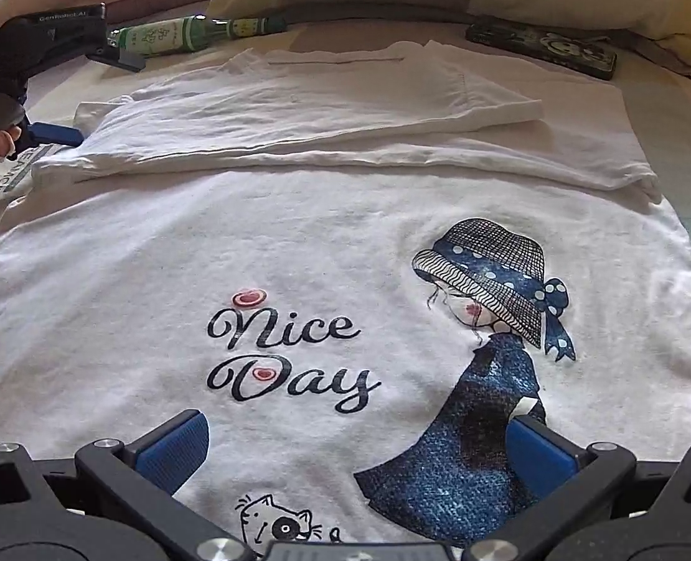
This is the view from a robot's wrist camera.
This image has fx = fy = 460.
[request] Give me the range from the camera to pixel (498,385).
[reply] Around 16.3cm
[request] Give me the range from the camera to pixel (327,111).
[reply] Around 32.3cm
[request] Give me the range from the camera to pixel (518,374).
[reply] Around 16.9cm
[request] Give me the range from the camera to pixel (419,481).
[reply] Around 14.3cm
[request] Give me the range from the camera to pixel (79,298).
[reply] Around 21.8cm
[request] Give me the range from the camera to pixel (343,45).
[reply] Around 43.7cm
